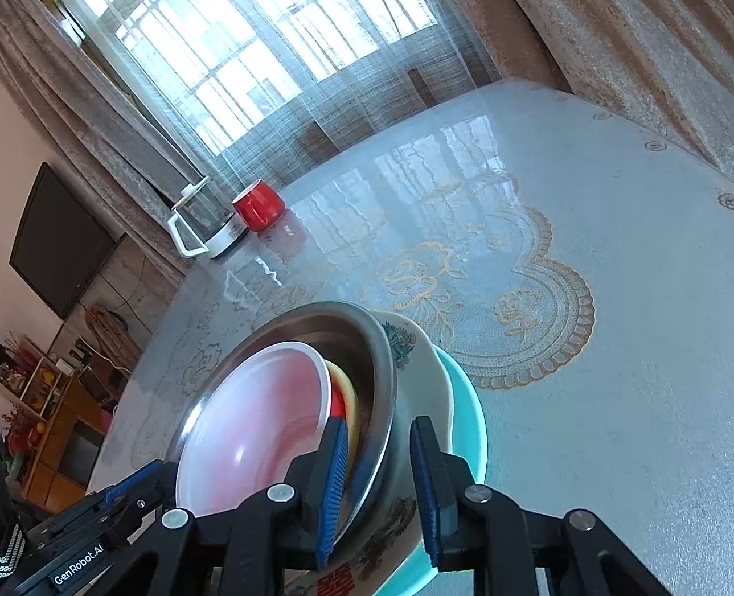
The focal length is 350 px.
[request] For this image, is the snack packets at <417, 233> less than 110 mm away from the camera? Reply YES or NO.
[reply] Not visible.
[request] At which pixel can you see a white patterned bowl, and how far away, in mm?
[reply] <414, 368>, 162 mm
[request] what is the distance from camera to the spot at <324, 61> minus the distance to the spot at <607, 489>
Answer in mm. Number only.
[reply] 792
